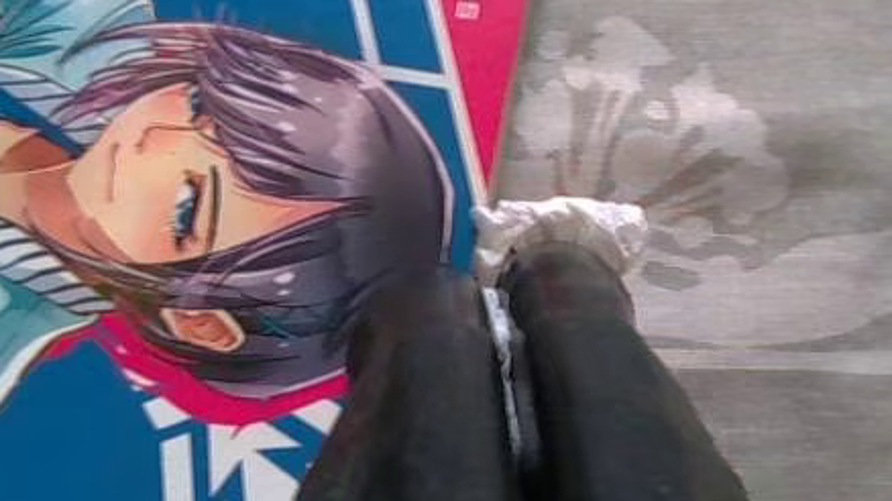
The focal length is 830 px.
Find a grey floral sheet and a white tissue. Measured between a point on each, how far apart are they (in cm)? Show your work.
Grey floral sheet: pixel (835, 43), depth ≈ 13.2 cm
White tissue: pixel (609, 229), depth ≈ 11.9 cm
Gap in the image plane ≈ 5.0 cm
Depth gap = 13.2 − 11.9 = 1.3 cm
Straight-line distance = √(gap in the image plane² + depth gap²) = √(5.0² + 1.3²) = 5.2 cm
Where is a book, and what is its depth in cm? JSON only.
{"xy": [174, 74], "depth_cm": 11.5}
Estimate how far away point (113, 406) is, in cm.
10.5
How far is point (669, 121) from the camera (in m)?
0.13
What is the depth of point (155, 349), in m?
0.11
